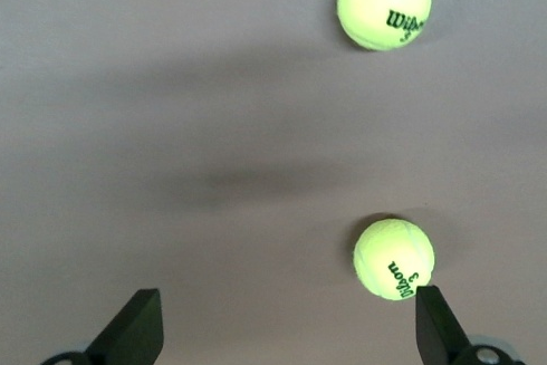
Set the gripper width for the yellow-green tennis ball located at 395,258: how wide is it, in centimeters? 6.7cm.
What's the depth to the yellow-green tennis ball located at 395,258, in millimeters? 345mm.
